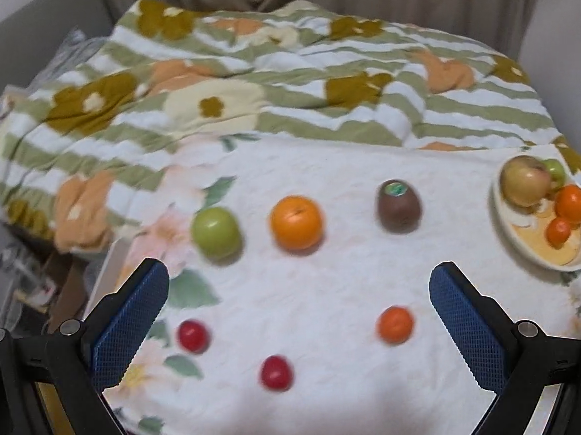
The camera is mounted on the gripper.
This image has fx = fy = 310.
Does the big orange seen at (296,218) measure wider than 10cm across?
no

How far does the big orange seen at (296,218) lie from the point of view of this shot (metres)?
0.311m

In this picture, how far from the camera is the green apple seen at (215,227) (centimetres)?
30.4cm

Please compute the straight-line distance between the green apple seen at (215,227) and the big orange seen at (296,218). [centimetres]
8.3cm

